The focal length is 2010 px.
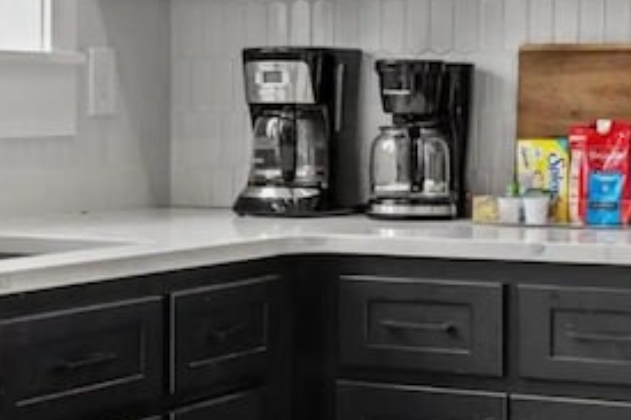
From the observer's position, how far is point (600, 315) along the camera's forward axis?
3378 millimetres

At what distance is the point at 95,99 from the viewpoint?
4.22 m

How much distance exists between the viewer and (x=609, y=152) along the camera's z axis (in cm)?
387

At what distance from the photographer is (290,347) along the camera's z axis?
3.61m

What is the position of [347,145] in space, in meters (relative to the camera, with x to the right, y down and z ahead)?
(0.07, -0.14, 4.28)

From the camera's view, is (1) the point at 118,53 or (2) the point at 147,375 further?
(1) the point at 118,53

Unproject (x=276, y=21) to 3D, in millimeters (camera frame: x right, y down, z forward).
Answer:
(-85, -409, 4360)

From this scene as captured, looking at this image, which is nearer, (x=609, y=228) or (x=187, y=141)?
(x=609, y=228)

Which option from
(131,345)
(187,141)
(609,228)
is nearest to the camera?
(131,345)

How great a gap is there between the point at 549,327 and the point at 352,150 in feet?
3.21

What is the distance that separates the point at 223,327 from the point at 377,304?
12.2 inches

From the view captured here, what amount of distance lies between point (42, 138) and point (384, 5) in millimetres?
778

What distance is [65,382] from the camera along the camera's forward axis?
3.02 m

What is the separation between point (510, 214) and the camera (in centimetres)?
387

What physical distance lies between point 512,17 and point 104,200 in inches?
37.4

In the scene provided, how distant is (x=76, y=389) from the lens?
3.05 m

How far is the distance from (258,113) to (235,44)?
0.32 metres

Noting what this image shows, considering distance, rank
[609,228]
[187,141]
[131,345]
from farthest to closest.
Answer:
[187,141] → [609,228] → [131,345]

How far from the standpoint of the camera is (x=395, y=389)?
3.56 meters

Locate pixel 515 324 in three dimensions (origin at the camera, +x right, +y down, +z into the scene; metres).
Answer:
(0.34, 0.20, 3.45)

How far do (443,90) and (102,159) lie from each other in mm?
761

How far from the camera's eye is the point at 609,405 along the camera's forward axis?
3382 millimetres

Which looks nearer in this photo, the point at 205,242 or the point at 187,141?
the point at 205,242
